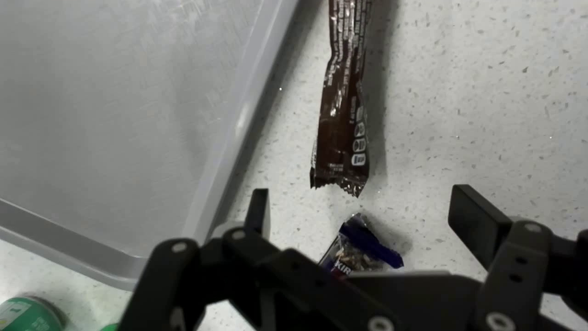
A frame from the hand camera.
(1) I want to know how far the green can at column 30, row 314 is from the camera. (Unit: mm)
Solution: 269 mm
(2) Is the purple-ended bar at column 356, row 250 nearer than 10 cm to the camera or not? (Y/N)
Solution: N
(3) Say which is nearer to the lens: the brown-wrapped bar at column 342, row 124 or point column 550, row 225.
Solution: the brown-wrapped bar at column 342, row 124
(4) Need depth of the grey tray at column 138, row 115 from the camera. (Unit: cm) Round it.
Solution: 21 cm
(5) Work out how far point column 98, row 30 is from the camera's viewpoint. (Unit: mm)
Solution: 198 mm
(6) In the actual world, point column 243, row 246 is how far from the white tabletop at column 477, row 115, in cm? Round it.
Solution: 16 cm
